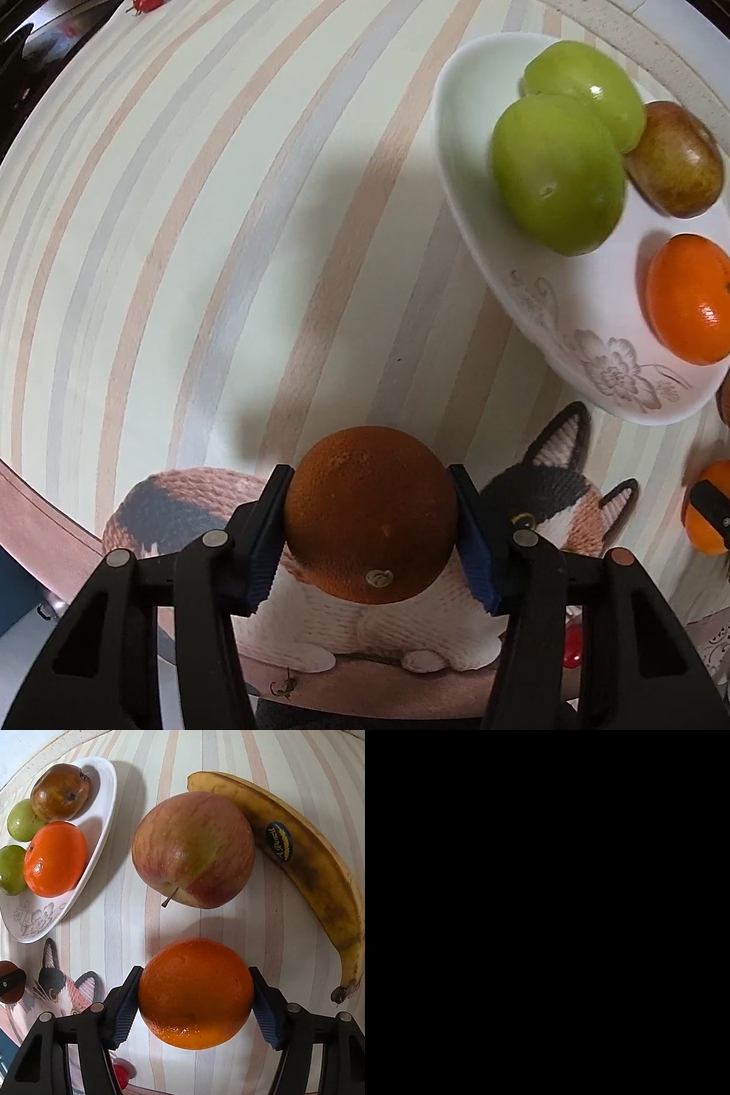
The camera sees the apple at pixel 193,854 at a depth of 73 millimeters.
Of pixel 224,1039 and pixel 235,770, the camera is closer to pixel 224,1039.
In this photo, of the bright orange at pixel 196,993 and pixel 103,970, the one closer to the camera is the bright orange at pixel 196,993.
Of pixel 220,1019 and pixel 141,1073, the camera is farther from pixel 141,1073.
